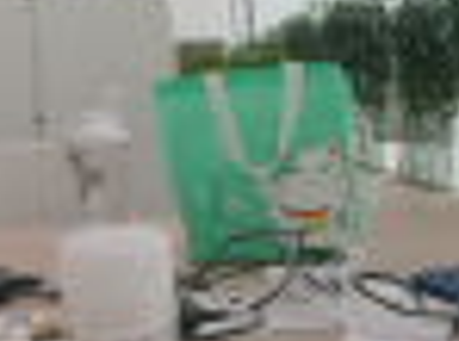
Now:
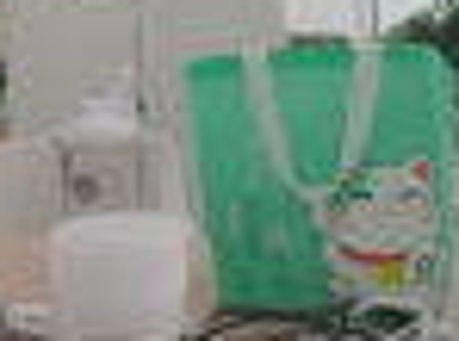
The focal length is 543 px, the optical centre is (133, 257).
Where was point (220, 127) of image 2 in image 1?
[187, 128]
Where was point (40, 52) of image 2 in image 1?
out of view
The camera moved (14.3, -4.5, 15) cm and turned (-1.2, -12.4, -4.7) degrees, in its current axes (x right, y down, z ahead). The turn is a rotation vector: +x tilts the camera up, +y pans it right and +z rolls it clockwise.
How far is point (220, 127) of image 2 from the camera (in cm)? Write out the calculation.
Match in image 1: (187, 128)
Lens distortion: small
Corrected for the turn = (187, 128) rotated by (1.2, 12.4, 4.7) degrees = (322, 119)
Disparity in x = 322 - 220 = 102 px
Pixels from centre = 322 - 133 = 189 px
Depth = (focal length · move right - pixels from centre · move ahead) / disparity = (543 · 14.3 - 189 · 15) / 102 = (7764.9 - 2835) / 102 = 4929.9 / 102 = 48.3 cm
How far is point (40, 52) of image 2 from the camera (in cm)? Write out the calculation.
Match in image 1: out of view, so can't triangulate
Estimated depth ≈ 269.6 cm
